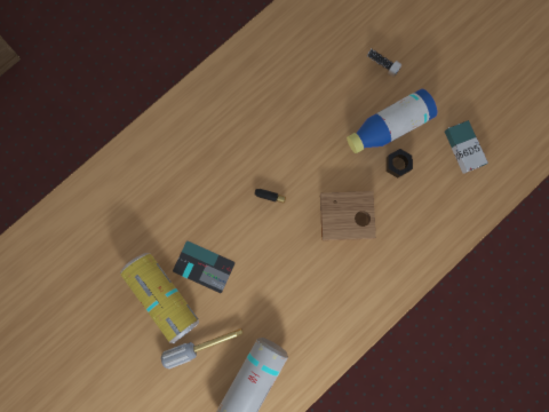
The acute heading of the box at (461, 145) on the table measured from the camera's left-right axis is 69°.
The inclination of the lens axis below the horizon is 82°.
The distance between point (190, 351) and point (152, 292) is 11 cm.
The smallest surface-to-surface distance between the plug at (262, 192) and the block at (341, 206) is 5 cm.
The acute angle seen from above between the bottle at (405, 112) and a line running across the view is 29°.
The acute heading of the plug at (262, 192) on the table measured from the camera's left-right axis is 16°.
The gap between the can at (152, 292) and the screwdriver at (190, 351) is 1 cm.
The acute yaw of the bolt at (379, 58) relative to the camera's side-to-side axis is 35°.
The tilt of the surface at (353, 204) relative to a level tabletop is 1°.
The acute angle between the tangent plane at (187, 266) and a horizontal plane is 0°.
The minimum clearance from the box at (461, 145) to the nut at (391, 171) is 7 cm.
